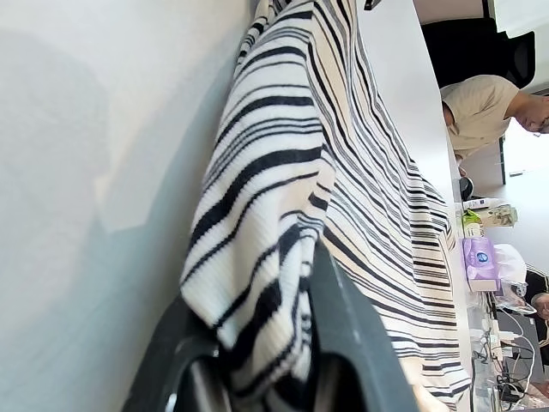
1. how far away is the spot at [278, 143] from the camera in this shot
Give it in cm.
6.7 cm
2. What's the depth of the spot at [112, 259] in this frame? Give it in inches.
3.0 in
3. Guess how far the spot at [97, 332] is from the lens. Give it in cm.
7.3 cm
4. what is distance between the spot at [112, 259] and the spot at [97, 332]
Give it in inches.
0.8 in
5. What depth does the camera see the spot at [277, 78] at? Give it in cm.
7.8 cm
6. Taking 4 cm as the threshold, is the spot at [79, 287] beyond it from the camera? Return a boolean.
true
